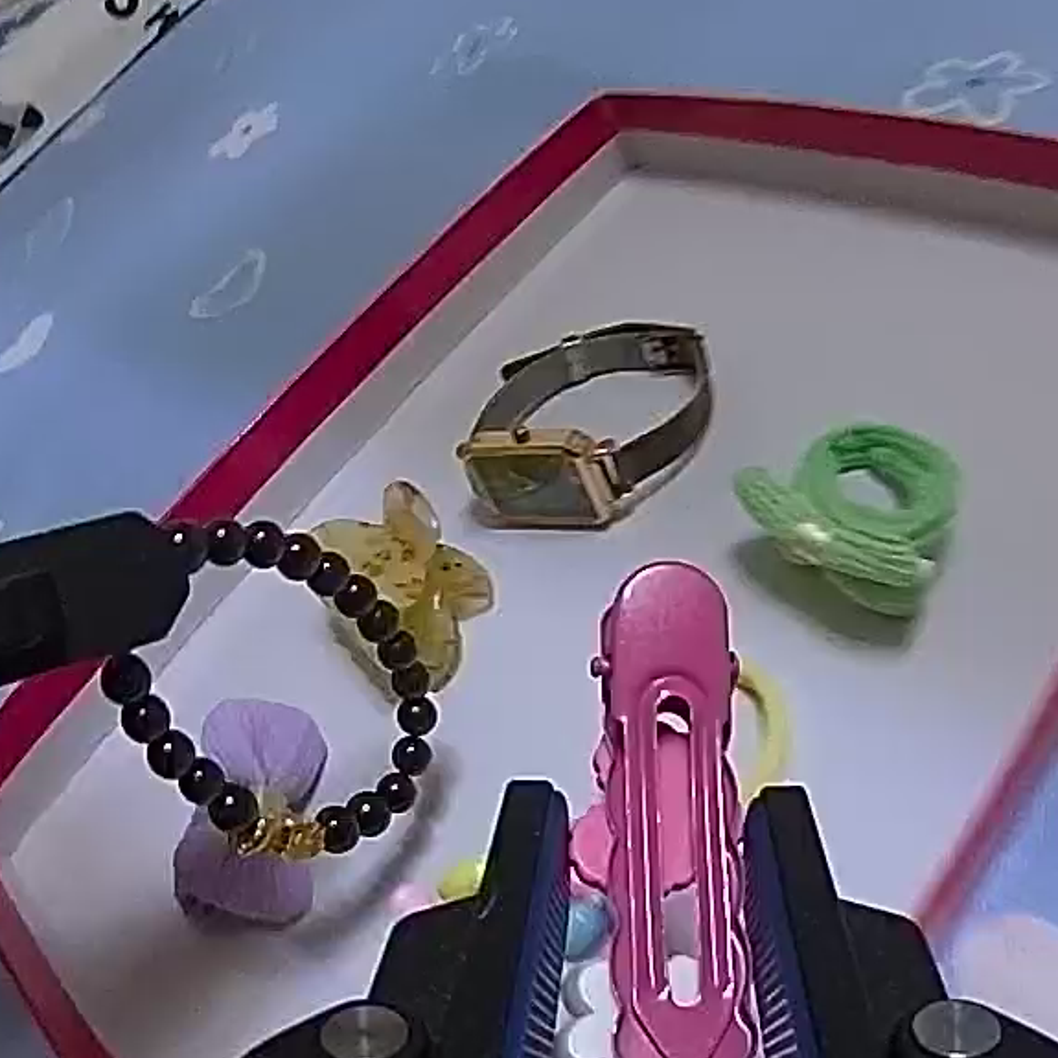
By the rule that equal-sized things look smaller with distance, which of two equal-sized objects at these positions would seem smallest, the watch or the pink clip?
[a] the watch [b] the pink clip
[a]
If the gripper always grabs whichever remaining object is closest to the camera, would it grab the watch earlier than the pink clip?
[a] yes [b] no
[b]
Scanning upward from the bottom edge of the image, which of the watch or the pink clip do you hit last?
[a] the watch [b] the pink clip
[a]
